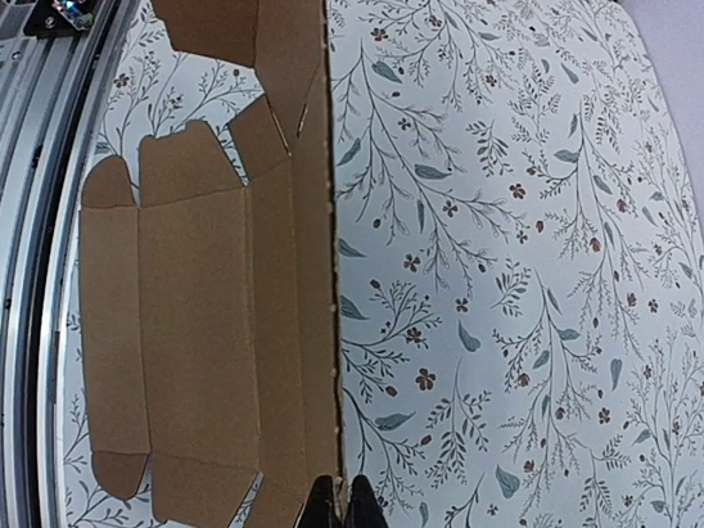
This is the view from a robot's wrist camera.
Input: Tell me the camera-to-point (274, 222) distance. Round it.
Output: 21 centimetres
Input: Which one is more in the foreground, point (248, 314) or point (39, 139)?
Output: point (248, 314)
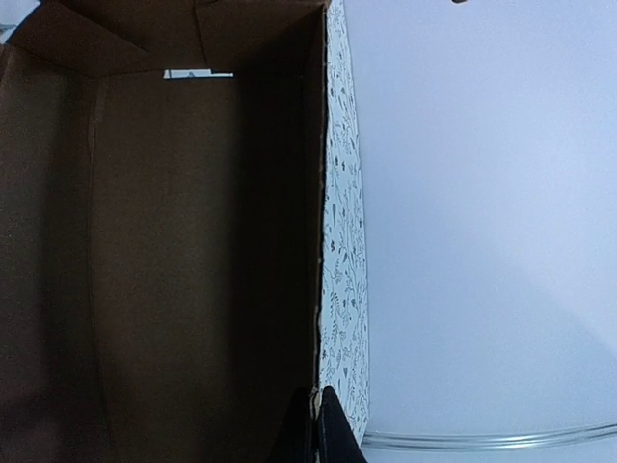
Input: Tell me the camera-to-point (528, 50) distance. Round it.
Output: 50 centimetres
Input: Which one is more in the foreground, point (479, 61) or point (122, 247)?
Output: point (122, 247)
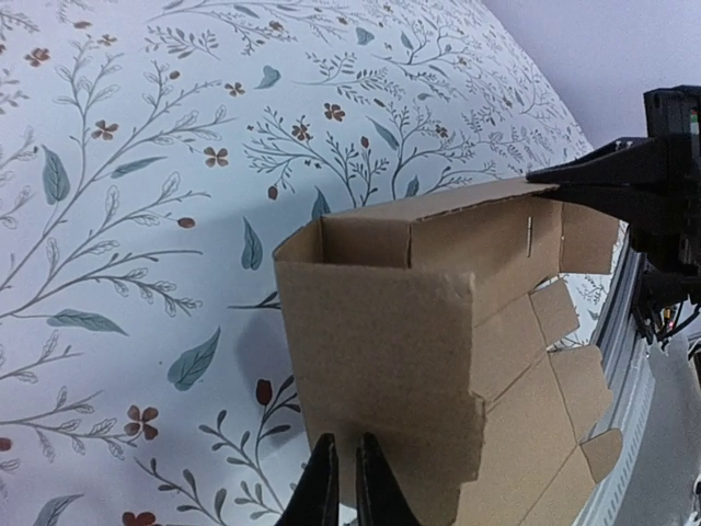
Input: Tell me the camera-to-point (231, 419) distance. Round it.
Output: 14 centimetres
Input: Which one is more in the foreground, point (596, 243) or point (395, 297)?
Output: point (395, 297)
